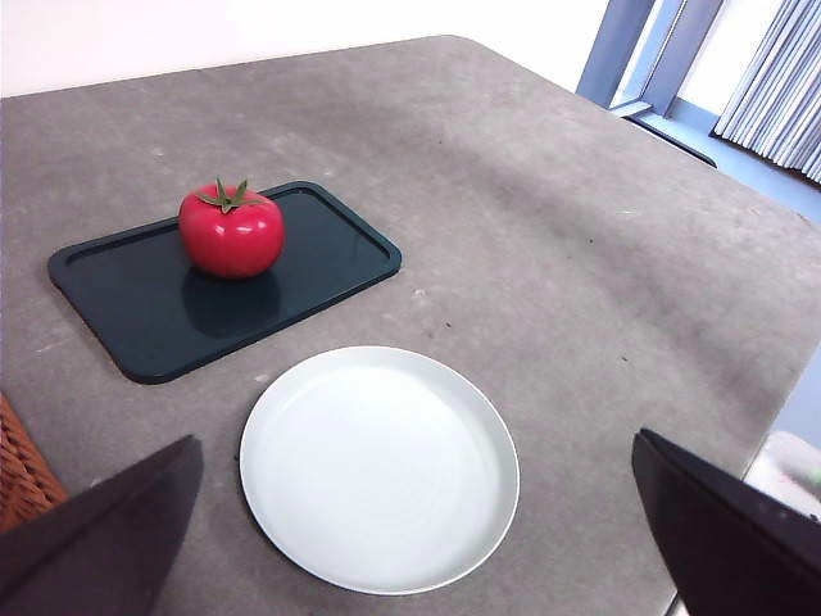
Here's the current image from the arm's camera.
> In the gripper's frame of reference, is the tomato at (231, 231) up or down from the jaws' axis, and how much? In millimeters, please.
For the arm to point straight at the tomato at (231, 231), its up/down shift in the end effector's frame is 34 mm down.
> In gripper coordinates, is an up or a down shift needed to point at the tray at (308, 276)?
For pointing at the tray at (308, 276), the required vertical shift in the gripper's own frame is down.
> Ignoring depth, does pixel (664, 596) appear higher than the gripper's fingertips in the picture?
No.
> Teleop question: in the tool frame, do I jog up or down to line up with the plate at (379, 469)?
For pointing at the plate at (379, 469), the required vertical shift in the gripper frame is down.
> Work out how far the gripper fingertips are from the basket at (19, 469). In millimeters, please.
The fingertips are 259 mm from the basket at (19, 469).
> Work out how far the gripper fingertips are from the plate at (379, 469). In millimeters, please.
The fingertips are 288 mm from the plate at (379, 469).
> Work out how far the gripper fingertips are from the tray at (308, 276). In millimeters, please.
The fingertips are 422 mm from the tray at (308, 276).
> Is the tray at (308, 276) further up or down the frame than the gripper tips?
The tray at (308, 276) is further up in the frame.
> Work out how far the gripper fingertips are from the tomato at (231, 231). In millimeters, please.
The fingertips are 382 mm from the tomato at (231, 231).
